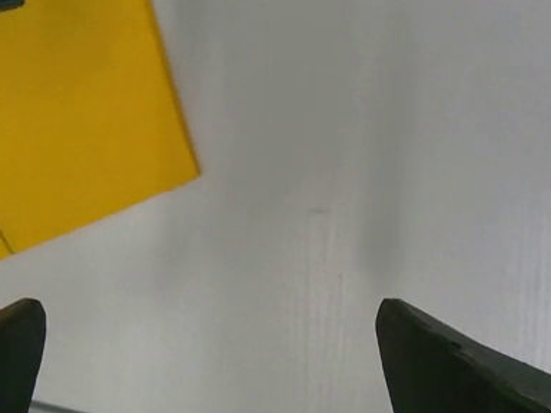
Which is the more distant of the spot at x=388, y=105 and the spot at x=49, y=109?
The spot at x=49, y=109.

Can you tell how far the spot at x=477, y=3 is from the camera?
Approx. 34cm.

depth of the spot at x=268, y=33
Approx. 38cm.

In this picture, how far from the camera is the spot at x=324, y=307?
Approx. 37cm.

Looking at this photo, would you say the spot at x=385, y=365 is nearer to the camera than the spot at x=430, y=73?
Yes.

